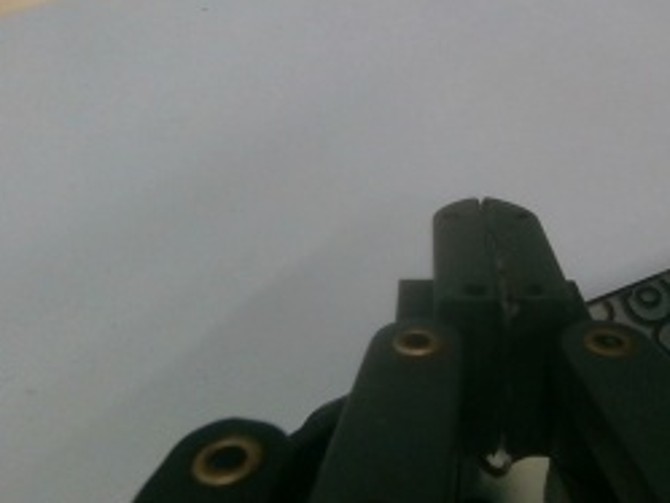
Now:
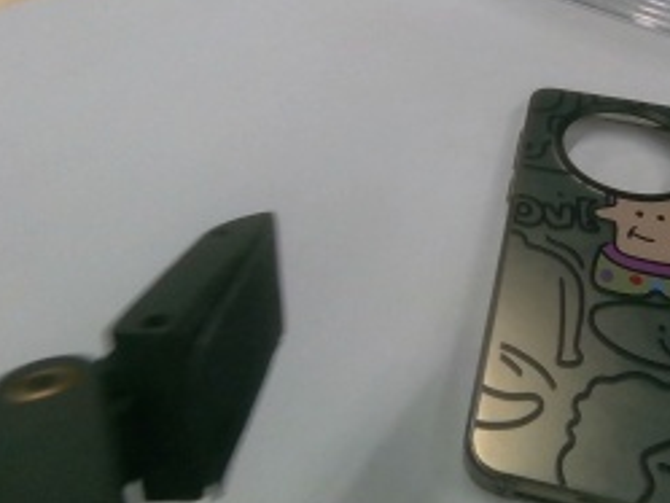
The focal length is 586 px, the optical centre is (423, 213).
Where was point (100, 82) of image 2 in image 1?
[200, 144]
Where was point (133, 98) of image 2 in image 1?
[248, 184]
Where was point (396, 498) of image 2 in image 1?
out of view
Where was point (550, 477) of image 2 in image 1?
out of view
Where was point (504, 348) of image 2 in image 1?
out of view
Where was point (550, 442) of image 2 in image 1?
out of view
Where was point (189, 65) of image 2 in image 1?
[328, 128]
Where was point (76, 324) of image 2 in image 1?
out of view
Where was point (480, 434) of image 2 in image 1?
out of view
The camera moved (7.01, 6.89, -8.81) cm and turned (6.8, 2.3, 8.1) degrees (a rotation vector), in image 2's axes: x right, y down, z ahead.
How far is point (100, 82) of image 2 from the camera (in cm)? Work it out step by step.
In image 1: (200, 144)
Lens distortion: small
Corrected for the turn = (200, 144) rotated by (-6.8, -2.3, -8.1) degrees = (171, 247)
Parallax in y = 247 − 82 = 165 px
Pixels from centre = 247 − 213 = 34 px
Depth = (focal length × move down − pixels from centre × move ahead) / parallax = (586 × 6.89 − 34 × (-8.81)) / 165 = (4037.54 − (-299.54)) / 165 = 4337.08 / 165 = 26.3 cm
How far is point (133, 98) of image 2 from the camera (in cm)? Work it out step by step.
In image 1: (248, 184)
Lens distortion: small
Corrected for the turn = (248, 184) rotated by (-6.8, -2.3, -8.1) degrees = (224, 281)
Parallax in y = 281 − 98 = 183 px
Pixels from centre = 281 − 213 = 68 px
Depth = (focal length × move down − pixels from centre × move ahead) / parallax = (586 × 6.89 − 68 × (-8.81)) / 183 = (4037.54 − (-599.08)) / 183 = 4636.62 / 183 = 25.3 cm
